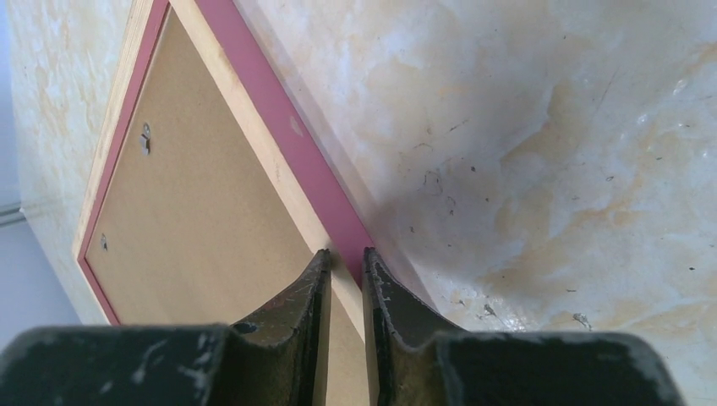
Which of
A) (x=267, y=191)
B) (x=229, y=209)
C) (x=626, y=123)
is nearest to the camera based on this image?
(x=626, y=123)

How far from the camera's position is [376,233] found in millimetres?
157

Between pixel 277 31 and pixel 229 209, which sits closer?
pixel 277 31

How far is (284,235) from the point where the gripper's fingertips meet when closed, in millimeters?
50

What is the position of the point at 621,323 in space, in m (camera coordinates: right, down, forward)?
(0.079, 0.035, 0.109)

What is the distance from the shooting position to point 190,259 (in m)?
0.265

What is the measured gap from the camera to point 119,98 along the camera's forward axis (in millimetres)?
249

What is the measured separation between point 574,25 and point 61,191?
1.885 feet

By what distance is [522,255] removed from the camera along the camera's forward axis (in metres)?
0.121

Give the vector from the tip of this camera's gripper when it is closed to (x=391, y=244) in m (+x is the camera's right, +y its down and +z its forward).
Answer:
(0.017, -0.004, 0.005)

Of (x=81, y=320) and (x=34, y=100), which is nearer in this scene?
(x=34, y=100)

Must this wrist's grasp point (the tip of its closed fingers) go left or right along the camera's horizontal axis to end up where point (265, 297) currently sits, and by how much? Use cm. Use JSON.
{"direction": "left", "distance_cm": 5.1}

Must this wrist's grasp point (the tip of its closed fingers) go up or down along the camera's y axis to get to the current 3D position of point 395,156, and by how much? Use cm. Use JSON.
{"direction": "up", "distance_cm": 3.9}

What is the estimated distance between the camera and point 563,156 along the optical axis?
104 millimetres

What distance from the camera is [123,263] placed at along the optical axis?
1.206 ft

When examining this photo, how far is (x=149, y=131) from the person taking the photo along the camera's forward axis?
246 mm

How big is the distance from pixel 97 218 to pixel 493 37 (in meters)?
0.415

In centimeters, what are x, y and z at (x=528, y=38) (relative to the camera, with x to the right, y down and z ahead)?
(4.7, -4.7, 10.1)

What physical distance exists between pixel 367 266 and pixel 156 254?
9.86 inches

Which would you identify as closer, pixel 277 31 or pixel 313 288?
pixel 313 288

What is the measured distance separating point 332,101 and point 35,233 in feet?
2.592

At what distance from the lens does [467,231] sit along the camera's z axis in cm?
13.1

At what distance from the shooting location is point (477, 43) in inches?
4.31

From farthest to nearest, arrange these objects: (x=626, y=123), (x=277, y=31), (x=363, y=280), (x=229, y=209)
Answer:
(x=229, y=209) > (x=277, y=31) > (x=363, y=280) > (x=626, y=123)

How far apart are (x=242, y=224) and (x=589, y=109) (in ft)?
0.570

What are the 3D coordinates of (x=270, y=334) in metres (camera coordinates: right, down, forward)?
(-0.017, 0.024, 0.069)

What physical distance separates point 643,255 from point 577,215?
0.019 metres
